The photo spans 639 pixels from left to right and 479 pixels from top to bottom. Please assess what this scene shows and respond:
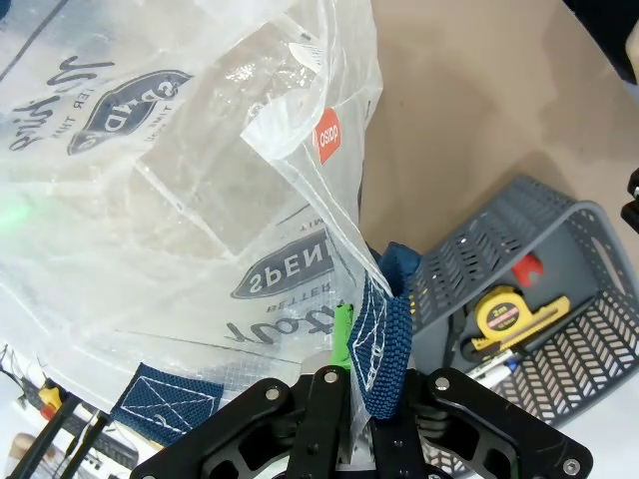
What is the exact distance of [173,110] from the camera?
0.329 meters

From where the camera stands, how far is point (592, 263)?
1.082 ft

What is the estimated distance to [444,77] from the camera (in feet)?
0.991

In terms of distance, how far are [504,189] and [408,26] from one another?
0.188m

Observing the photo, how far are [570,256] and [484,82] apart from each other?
0.223m

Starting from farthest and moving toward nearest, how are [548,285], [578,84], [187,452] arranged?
1. [548,285]
2. [578,84]
3. [187,452]

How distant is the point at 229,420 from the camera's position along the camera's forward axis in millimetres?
87

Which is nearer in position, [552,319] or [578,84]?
[578,84]

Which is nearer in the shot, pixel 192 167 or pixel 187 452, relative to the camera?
pixel 187 452

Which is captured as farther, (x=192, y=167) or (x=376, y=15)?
(x=192, y=167)

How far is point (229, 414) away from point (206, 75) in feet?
1.073

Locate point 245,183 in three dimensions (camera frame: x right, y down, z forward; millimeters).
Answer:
(-76, -64, 354)

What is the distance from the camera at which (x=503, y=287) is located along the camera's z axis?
14.73 inches

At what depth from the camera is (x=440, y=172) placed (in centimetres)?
34.1

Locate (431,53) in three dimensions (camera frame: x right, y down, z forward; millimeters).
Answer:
(105, -181, 294)

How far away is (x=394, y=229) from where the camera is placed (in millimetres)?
372

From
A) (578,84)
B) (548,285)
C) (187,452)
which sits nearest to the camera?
(187,452)

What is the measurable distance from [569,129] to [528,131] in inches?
2.03

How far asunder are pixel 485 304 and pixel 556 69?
26.8 centimetres

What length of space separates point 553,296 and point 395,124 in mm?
282

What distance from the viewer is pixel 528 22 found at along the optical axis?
0.262 m

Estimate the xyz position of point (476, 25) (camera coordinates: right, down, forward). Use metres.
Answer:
(0.149, -0.210, 0.274)

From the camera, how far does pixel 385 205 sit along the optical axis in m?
0.363
